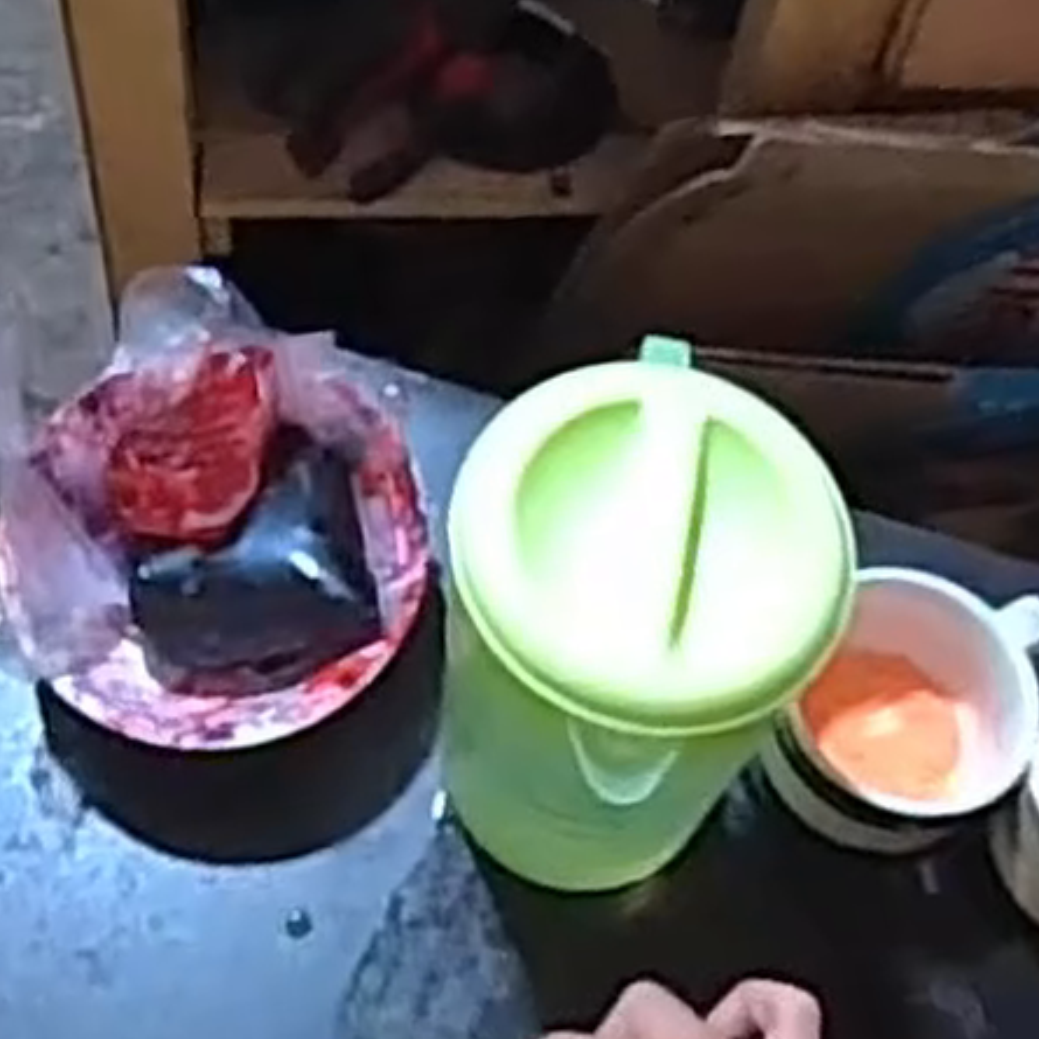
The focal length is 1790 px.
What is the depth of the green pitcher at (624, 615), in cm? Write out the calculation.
Edges: (651, 339), (648, 882)
Physical size ≈ 17.4 cm
Apparent size = √((651 - 648)² + (882 - 339)²) = 543 px
Depth = focal length · physical size / apparent size = 1790 · 17.4 / 543 = 57.4 cm
